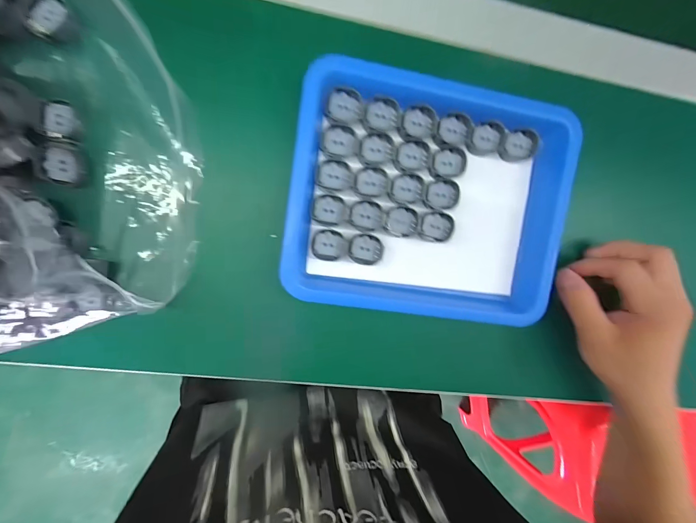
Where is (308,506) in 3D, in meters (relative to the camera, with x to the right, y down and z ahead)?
(-0.027, 0.167, 0.209)

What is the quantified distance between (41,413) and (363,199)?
1.30 metres

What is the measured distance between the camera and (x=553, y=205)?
0.25 metres

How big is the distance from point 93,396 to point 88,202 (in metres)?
1.10

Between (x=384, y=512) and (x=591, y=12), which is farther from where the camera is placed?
(x=591, y=12)

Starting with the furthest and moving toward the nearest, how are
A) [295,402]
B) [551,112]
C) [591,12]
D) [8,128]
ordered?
[591,12], [295,402], [551,112], [8,128]

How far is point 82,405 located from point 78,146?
1.15 m

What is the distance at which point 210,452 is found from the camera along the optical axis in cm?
22.1

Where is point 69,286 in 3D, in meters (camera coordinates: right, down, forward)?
(-0.198, 0.018, 0.218)

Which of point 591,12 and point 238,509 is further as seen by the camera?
point 591,12

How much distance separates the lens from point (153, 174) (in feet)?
0.75

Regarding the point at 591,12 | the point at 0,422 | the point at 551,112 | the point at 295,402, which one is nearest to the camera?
the point at 551,112

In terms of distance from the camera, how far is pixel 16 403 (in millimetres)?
920

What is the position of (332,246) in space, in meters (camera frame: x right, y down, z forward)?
(-0.012, -0.012, 0.243)

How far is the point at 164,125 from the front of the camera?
0.732 feet

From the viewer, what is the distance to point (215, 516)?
20.0 cm

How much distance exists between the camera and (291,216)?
0.22 metres

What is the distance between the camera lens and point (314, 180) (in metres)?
0.23

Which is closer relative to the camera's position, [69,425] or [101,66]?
[101,66]

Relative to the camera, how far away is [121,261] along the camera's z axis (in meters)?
0.23

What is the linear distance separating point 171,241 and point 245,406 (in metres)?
0.15

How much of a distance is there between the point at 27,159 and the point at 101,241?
0.215 feet

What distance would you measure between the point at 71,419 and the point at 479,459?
1.36 metres
